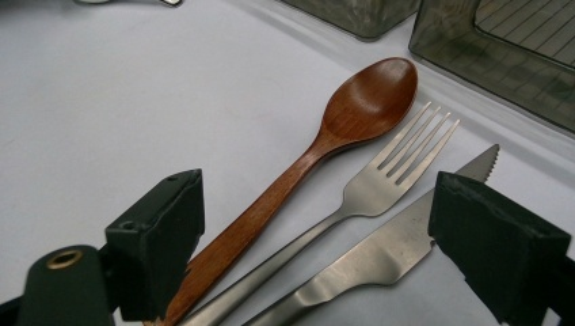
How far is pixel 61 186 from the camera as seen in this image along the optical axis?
165mm

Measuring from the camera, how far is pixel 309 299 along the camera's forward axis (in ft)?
0.377

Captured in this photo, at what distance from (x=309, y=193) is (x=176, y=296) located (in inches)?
2.88

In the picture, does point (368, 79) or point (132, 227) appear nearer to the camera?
point (132, 227)

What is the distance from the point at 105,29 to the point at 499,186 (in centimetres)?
33.0

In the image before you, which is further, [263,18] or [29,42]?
[29,42]

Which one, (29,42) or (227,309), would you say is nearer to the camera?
(227,309)

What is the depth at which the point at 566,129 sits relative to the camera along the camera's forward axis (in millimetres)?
149

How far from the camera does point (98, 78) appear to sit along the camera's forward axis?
22.5cm

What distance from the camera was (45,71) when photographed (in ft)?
0.789

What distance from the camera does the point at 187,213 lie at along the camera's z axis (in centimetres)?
7.9

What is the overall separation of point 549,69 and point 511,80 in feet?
0.055

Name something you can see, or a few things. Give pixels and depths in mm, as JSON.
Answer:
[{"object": "wooden spoon", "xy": [316, 156], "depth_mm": 146}]

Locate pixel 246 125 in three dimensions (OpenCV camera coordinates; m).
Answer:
(-0.025, -0.022, 0.177)

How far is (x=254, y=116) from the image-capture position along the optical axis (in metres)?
0.181

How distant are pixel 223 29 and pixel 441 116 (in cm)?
18.4

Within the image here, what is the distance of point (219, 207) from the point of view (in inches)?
5.74

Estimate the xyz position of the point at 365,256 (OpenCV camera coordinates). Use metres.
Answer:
(0.033, 0.039, 0.123)
